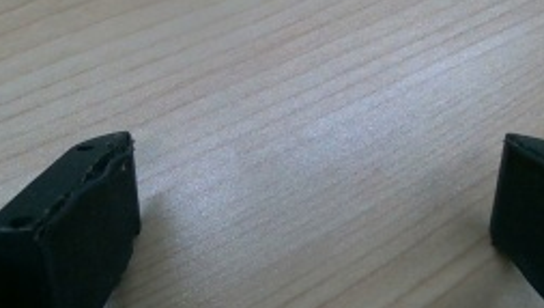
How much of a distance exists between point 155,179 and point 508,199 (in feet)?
0.241

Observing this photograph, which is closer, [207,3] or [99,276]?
[99,276]

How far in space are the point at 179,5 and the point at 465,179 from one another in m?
0.089

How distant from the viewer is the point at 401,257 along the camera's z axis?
0.330 feet

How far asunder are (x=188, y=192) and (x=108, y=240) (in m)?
0.030

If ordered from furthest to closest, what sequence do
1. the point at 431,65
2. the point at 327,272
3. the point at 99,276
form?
the point at 431,65
the point at 327,272
the point at 99,276

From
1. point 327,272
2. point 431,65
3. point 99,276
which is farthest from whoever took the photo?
point 431,65

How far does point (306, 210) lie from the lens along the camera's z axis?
0.345ft

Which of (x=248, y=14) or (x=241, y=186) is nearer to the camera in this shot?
(x=241, y=186)

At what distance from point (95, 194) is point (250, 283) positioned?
0.129ft

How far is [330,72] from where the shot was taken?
122 mm

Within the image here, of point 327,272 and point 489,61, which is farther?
point 489,61

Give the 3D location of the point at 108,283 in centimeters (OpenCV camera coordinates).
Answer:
(-2.7, 2.2, 7.9)

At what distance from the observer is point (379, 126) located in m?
0.115

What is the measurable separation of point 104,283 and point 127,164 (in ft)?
0.068

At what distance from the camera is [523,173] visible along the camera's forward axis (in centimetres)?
8.0

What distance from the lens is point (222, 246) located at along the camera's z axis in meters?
0.101

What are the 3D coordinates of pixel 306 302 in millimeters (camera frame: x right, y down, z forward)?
(7, 30, 96)

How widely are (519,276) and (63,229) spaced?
0.292 ft

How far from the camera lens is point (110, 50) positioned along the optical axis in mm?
124

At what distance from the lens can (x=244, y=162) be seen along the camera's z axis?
110 millimetres

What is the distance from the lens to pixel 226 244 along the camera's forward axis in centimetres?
10.2

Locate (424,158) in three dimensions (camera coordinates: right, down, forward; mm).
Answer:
(36, 1, 111)
